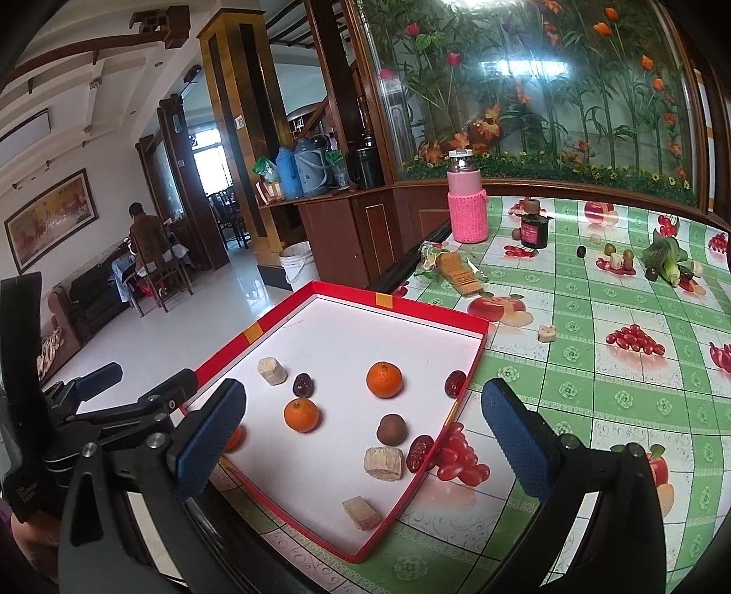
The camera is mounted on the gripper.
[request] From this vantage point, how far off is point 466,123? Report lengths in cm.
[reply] I'd estimate 109.1 centimeters.
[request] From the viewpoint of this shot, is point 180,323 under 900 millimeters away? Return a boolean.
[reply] false
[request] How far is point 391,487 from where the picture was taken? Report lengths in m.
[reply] The depth is 0.176 meters.
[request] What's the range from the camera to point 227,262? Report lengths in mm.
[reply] It's about 3472 millimeters away.
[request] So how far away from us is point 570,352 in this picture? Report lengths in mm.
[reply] The camera is 240 millimeters from point 570,352.
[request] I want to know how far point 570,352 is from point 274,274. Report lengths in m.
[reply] I get 2.315 meters.
